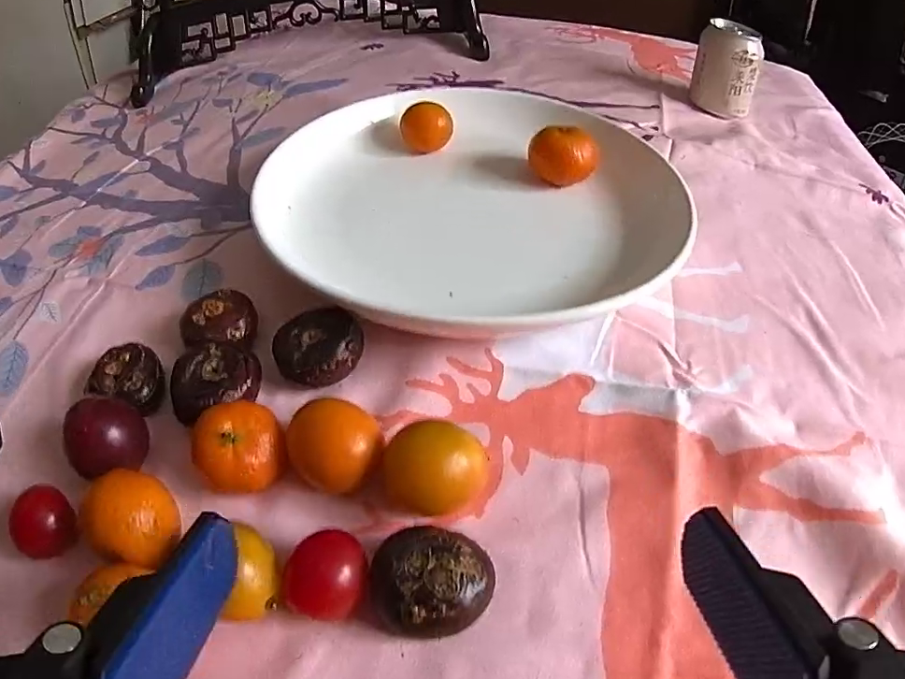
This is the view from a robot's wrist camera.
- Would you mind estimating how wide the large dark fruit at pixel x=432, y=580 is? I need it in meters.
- 0.041 m
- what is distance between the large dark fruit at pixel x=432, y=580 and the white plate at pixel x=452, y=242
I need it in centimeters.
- 19.6 cm
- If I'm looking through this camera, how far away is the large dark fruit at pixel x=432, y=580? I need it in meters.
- 0.175 m
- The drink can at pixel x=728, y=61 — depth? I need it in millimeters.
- 438 mm
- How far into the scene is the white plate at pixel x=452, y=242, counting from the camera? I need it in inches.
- 12.5 in
